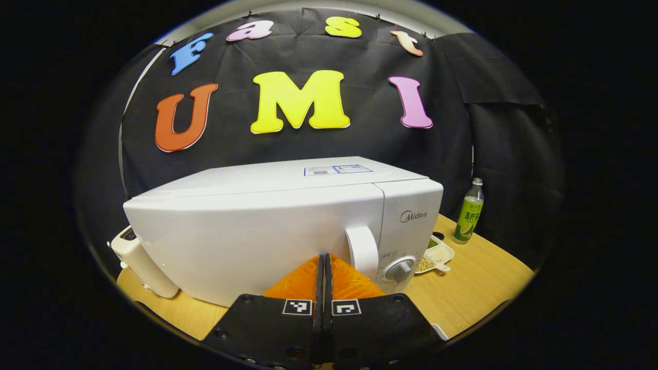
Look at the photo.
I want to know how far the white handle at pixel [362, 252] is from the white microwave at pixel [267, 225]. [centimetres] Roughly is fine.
approx. 7 centimetres
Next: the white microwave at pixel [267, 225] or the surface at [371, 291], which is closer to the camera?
the surface at [371, 291]
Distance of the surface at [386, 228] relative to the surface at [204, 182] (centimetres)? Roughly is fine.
approx. 22 centimetres
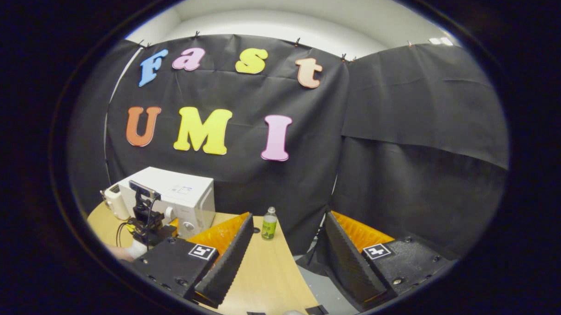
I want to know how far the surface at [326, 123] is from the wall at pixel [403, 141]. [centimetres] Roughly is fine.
approx. 53 centimetres
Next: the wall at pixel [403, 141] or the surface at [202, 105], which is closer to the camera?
the wall at pixel [403, 141]
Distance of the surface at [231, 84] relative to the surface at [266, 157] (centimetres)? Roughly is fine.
approx. 58 centimetres
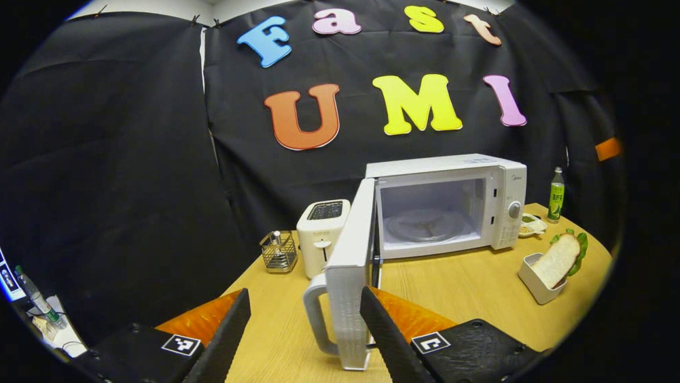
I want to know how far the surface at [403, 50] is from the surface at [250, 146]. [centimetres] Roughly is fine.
approx. 79 centimetres
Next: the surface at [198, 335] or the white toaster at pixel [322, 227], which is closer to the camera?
the surface at [198, 335]
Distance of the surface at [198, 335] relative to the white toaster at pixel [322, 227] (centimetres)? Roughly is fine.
approx. 36 centimetres
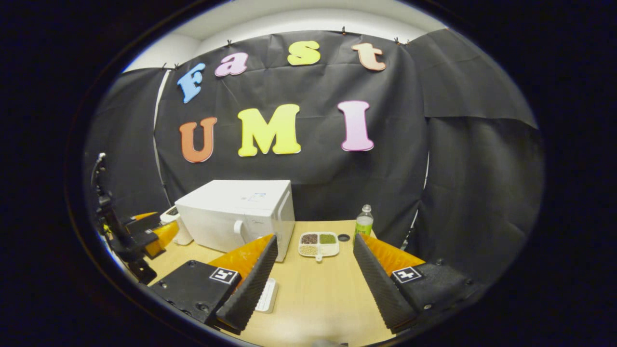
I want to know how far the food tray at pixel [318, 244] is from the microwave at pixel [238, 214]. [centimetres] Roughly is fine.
approx. 34 centimetres
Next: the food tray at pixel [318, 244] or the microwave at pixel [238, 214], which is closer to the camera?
the microwave
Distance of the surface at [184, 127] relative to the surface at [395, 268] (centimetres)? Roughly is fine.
approx. 127 centimetres
